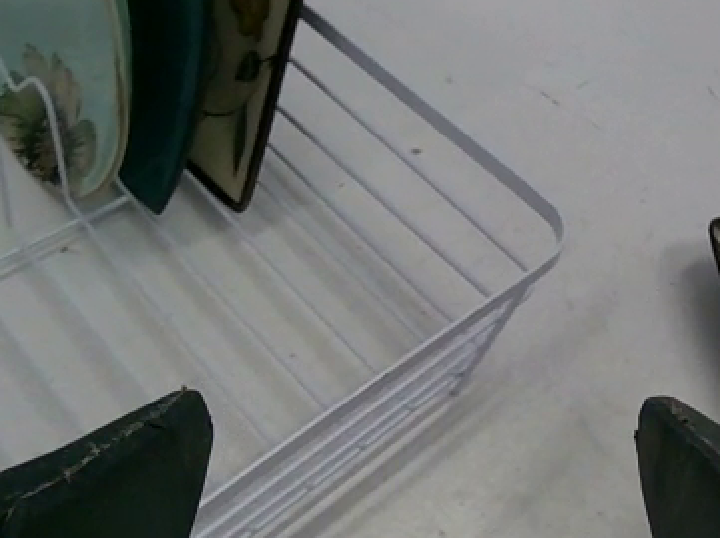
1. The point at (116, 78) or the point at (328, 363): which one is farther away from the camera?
I'd go with the point at (328, 363).
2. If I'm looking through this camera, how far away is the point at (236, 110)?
That's 40.7 centimetres.
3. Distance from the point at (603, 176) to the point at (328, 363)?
Just about 22.3 centimetres.
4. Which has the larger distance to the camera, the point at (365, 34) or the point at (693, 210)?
My answer is the point at (365, 34).
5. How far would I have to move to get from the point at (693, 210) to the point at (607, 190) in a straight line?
It's about 5.7 centimetres.
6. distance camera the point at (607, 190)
48.4 centimetres from the camera.
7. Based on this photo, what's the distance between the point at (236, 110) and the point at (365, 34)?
roughly 18.1 centimetres
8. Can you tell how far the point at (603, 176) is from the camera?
The camera is 49.2 centimetres from the point at (603, 176).
